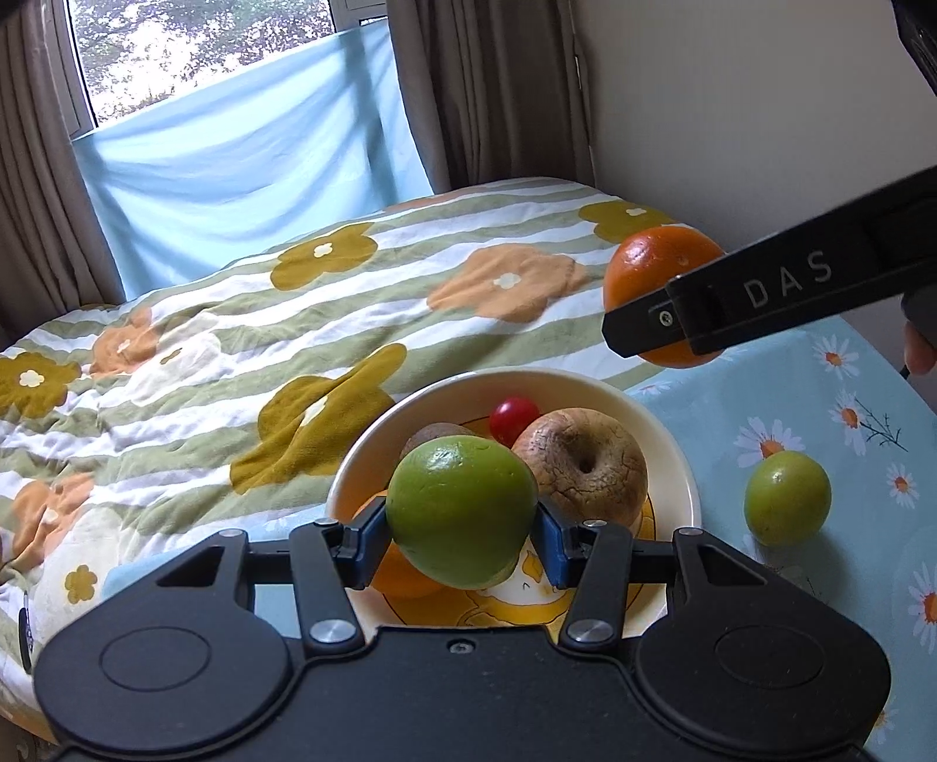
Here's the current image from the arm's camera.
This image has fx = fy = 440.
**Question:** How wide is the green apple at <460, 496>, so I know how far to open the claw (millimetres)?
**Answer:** 45

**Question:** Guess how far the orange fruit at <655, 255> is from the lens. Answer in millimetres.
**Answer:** 142

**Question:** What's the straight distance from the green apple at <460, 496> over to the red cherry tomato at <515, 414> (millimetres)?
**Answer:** 150

